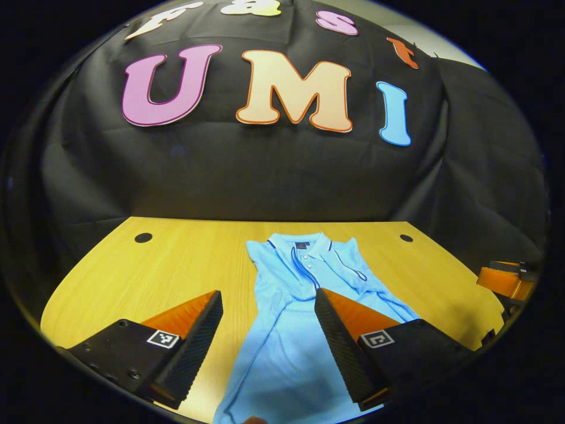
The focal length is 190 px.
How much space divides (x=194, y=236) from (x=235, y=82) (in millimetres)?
477

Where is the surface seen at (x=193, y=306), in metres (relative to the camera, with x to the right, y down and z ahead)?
(-0.060, 0.075, 0.105)

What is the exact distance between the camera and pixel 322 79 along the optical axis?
0.41 metres

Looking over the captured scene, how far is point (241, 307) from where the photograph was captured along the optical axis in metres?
0.26

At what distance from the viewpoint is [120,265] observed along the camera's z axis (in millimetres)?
281

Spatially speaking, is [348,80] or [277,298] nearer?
[277,298]

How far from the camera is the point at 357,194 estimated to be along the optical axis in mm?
588

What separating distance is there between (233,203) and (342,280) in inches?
14.50

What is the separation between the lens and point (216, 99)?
1.248 ft

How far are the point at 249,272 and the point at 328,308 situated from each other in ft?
0.85

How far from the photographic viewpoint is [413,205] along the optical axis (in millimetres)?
666

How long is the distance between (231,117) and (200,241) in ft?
1.20

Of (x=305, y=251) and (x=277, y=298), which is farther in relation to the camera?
(x=305, y=251)

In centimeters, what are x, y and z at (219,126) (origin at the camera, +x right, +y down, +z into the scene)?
(-15.6, -24.8, 41.6)

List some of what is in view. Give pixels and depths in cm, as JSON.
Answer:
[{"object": "black cloth wall", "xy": [259, 176], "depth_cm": 50.4}, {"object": "yellow wood-grain table", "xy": [176, 265], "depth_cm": 33.3}]

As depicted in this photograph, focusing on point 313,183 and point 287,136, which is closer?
point 287,136

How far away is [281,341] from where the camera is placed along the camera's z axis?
0.677 feet

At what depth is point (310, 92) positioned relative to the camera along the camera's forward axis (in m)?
0.42
